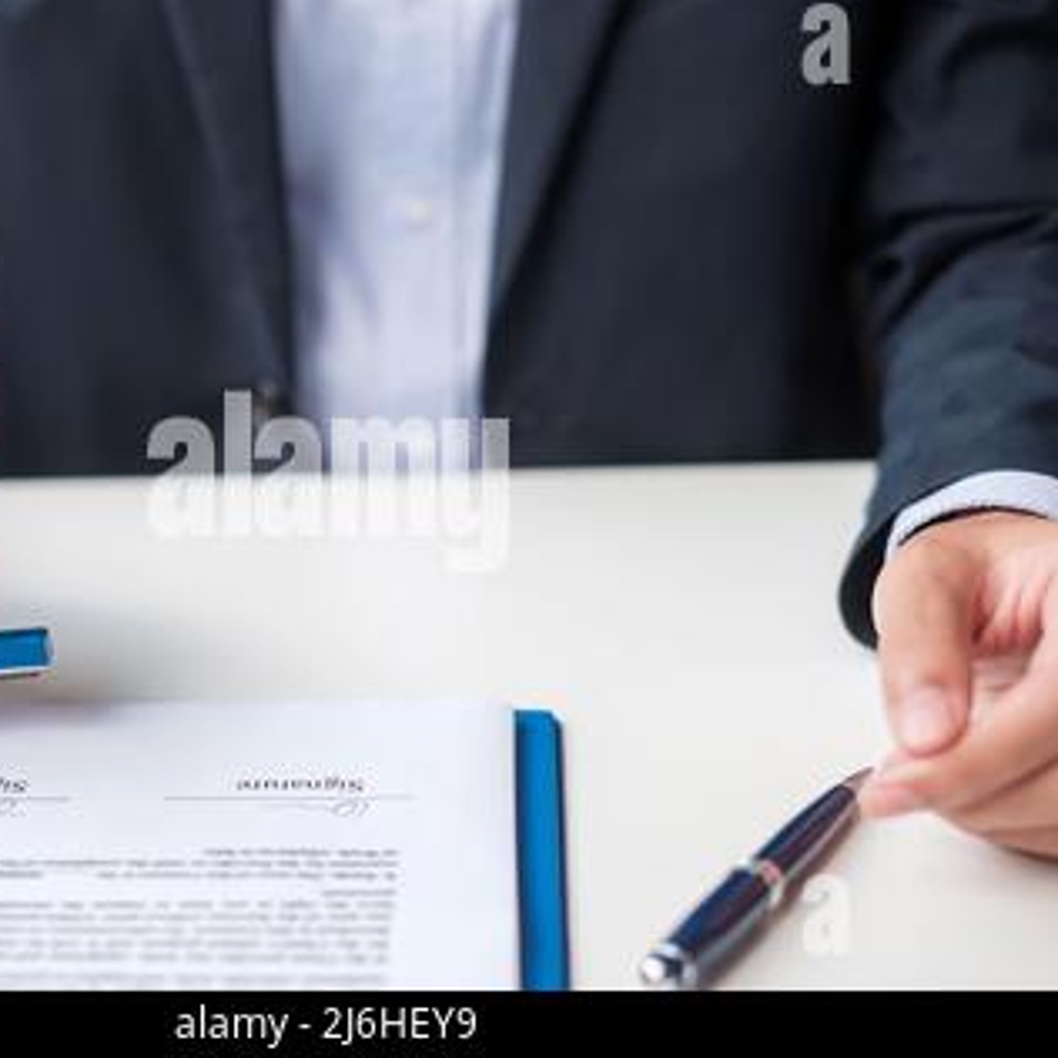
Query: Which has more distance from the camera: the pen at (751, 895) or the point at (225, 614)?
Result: the point at (225, 614)
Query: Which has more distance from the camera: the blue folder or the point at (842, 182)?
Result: the point at (842, 182)
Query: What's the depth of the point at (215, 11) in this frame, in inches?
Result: 49.8 in
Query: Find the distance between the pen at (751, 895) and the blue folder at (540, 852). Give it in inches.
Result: 2.8 in
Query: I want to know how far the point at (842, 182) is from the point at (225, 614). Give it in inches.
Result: 16.8 in
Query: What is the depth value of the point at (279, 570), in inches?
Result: 43.9 in
